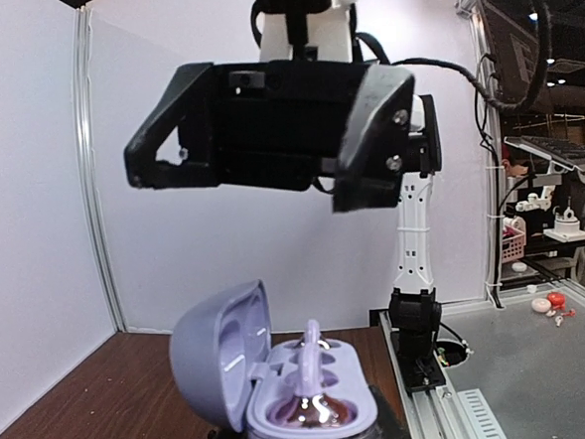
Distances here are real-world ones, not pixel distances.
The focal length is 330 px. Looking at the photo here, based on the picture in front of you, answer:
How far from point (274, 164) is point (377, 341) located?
1.935 feet

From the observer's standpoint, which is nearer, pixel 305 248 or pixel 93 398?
pixel 93 398

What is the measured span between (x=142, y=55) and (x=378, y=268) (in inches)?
32.02

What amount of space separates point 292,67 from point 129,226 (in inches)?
31.87

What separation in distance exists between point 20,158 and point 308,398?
0.821 metres

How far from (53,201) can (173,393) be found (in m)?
0.538

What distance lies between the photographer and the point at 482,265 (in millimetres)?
721

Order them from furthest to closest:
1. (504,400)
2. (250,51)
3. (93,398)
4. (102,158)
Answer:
(102,158), (250,51), (93,398), (504,400)

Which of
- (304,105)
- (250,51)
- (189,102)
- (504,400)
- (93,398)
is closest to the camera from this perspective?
(189,102)

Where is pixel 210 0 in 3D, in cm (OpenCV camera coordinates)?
(-21.6, -55.7, 71.2)

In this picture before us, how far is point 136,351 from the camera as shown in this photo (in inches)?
27.65

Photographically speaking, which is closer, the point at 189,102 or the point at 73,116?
the point at 189,102

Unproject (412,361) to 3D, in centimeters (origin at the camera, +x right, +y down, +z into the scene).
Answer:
(21.4, 25.4, 53.5)

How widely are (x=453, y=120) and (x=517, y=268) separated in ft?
1.715

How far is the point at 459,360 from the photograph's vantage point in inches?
20.53

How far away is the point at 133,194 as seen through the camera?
2.657 ft

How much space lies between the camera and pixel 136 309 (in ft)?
2.813

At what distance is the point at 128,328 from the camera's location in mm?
858

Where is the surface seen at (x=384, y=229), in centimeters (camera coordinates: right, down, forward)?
(20.9, 2.3, 73.9)

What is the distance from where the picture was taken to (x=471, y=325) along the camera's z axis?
2.066ft

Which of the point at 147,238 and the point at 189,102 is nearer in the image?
the point at 189,102

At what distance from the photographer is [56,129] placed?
0.691 metres

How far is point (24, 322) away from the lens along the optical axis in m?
0.530
